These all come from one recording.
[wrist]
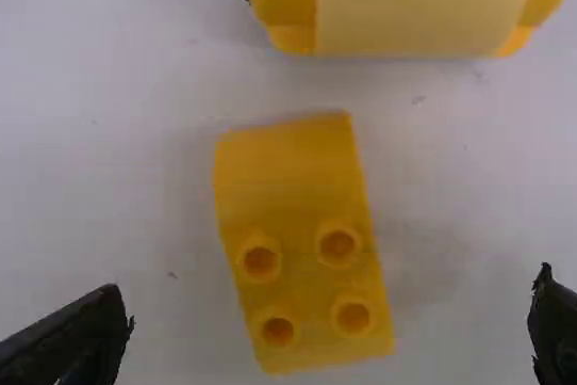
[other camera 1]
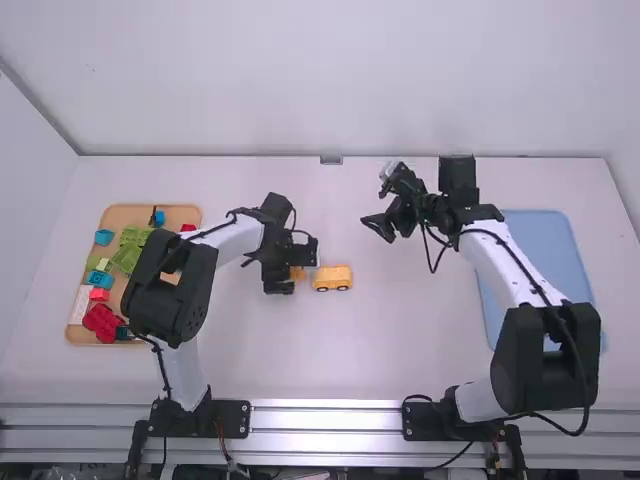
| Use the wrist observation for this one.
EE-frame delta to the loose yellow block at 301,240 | Left: 0.006 metres / up: 0.018 metres / back: 0.000 metres. |
